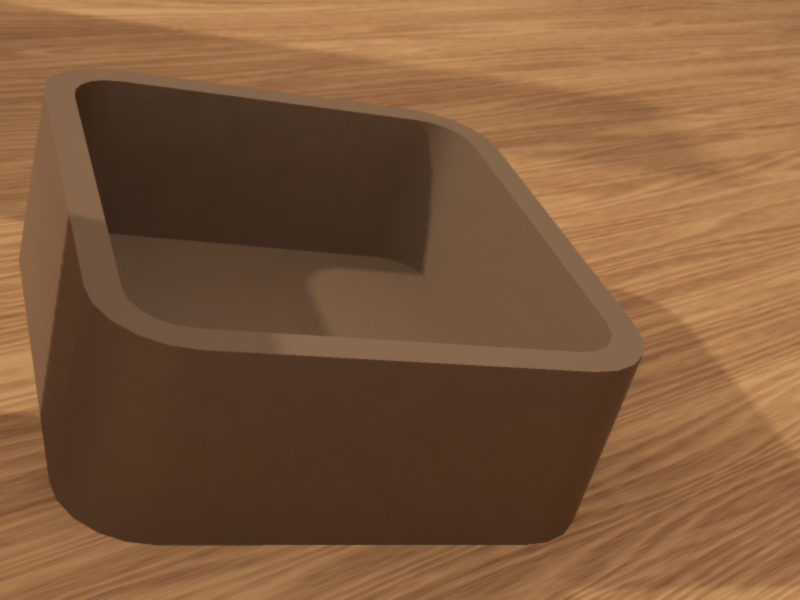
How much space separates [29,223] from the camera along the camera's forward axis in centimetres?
33.2

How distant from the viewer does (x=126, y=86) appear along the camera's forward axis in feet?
1.126

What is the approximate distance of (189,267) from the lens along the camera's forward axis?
360 millimetres

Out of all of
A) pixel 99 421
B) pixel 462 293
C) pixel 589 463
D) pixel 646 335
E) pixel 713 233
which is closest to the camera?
pixel 99 421

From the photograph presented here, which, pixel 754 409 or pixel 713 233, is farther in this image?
pixel 713 233

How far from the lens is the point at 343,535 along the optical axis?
283 mm

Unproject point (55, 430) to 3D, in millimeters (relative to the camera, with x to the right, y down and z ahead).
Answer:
(-69, 26, 274)

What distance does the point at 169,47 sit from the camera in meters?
0.501

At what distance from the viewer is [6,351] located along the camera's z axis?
1.022ft

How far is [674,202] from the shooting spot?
1.647ft

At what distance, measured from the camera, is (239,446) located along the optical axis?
262mm

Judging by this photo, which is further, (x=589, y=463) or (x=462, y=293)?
(x=462, y=293)

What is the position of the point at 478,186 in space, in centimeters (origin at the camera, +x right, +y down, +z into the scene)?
(2.1, -3.0, 36.4)

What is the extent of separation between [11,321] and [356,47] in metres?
0.268

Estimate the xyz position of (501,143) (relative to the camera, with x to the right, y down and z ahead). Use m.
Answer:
(0.038, -0.058, 0.507)

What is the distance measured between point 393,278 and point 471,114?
6.16 inches

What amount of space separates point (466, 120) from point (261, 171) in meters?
0.166

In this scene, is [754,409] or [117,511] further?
[754,409]

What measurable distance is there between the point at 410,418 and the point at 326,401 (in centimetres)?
1.9

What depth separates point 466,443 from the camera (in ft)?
0.915

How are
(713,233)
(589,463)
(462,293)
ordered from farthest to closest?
(713,233)
(462,293)
(589,463)

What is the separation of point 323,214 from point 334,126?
0.027 m

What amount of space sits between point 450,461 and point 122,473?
0.218ft
